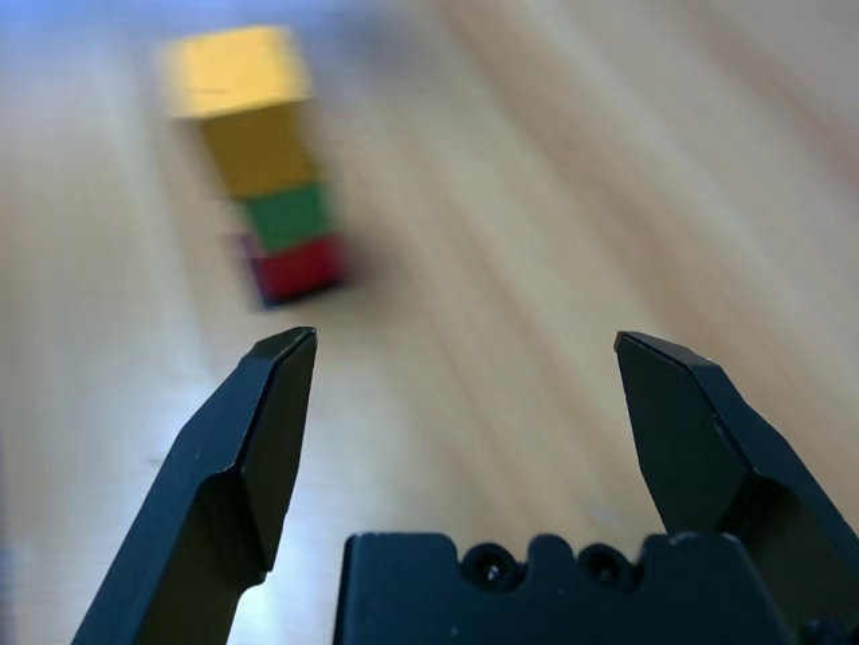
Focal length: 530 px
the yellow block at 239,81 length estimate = 0.058 m
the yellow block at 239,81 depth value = 0.178 m
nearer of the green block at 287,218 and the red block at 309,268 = the green block
